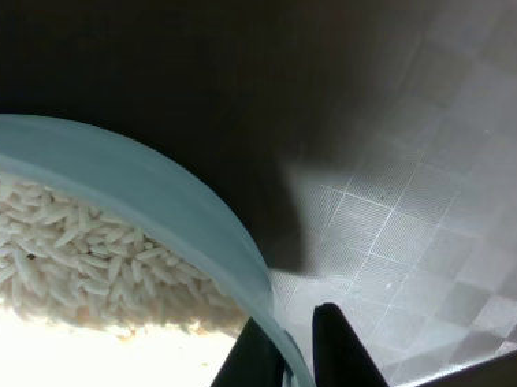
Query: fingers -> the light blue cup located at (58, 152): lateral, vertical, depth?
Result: Your fingertips get to the light blue cup located at (58, 152) if you move the hand 4.0 centimeters left, 4.2 centimeters up and 0.3 centimeters back.
